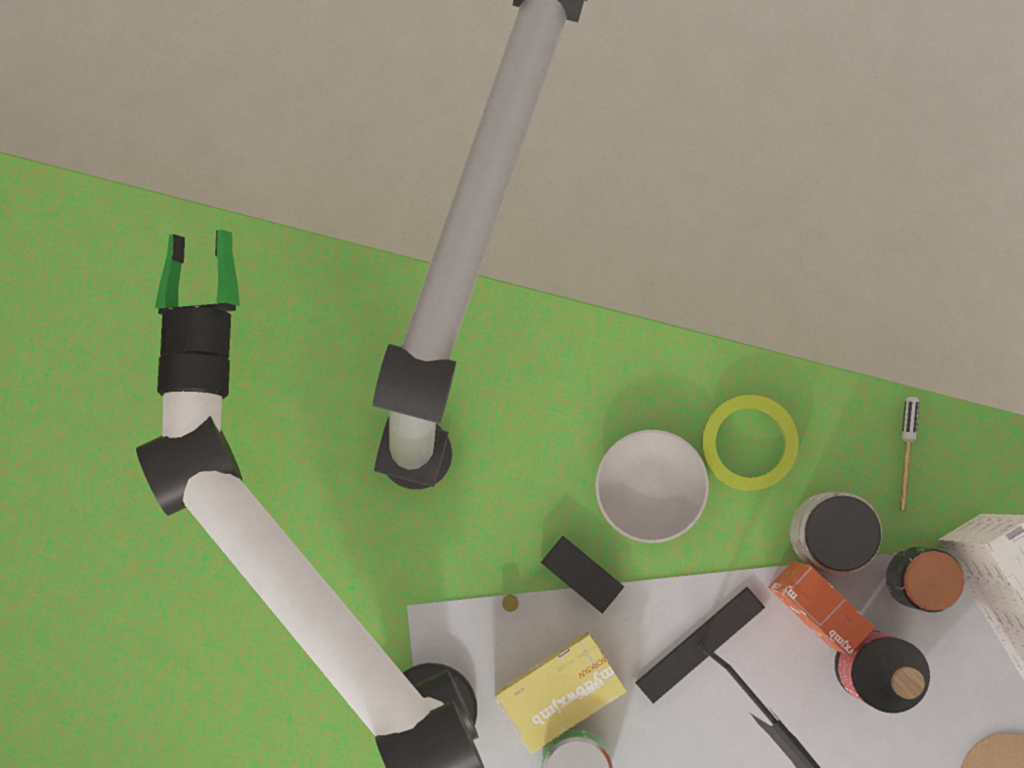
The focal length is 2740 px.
the box at (559, 692) depth from viewpoint (metres): 2.89
sensor-to-spot at pixel (545, 724) distance (metres): 2.88
the jar at (836, 532) distance from viewpoint (metres): 2.83
depth to the spot at pixel (468, 709) (metres): 2.93
